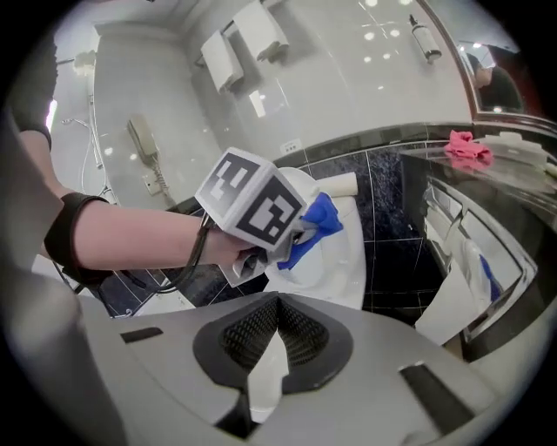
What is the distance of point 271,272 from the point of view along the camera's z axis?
0.547m

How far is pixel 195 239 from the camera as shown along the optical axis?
0.396 feet

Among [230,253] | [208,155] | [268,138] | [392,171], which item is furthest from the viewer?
[208,155]

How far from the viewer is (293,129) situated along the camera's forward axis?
459mm

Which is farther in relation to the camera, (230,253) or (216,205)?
(230,253)

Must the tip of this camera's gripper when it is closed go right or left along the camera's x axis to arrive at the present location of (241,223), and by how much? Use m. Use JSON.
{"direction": "left", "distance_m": 0.022}

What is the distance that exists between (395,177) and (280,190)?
0.536 m

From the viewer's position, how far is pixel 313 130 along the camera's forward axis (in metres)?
0.430

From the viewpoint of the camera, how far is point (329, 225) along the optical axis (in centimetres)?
23.6

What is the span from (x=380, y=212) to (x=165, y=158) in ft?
3.155

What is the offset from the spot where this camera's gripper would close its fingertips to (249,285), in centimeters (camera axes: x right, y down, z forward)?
(-19.0, 32.8, 69.8)

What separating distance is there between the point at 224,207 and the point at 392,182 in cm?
57.9

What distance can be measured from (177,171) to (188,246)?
0.587m

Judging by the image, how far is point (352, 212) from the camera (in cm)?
42.0

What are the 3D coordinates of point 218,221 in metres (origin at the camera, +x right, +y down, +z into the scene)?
(-0.047, -0.004, 0.096)

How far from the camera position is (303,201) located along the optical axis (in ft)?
0.417

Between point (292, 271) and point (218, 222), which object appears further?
point (292, 271)

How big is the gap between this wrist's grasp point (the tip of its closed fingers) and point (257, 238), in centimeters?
4.5

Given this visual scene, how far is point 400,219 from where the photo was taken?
17.33 inches

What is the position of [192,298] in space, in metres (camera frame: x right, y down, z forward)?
(-0.404, 0.332, 0.501)

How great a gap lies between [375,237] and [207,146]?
98.2 cm

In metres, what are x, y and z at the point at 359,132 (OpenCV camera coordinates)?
(0.282, -0.335, 0.365)

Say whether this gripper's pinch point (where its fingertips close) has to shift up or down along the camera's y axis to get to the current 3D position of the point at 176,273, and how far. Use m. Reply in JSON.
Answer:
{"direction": "down", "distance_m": 0.147}

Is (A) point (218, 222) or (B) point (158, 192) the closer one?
(A) point (218, 222)

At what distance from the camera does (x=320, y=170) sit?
0.505 metres

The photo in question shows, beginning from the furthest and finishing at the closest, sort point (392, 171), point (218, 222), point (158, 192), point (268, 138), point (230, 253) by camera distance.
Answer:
point (268, 138), point (158, 192), point (392, 171), point (230, 253), point (218, 222)

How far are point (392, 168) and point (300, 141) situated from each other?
37.2 cm
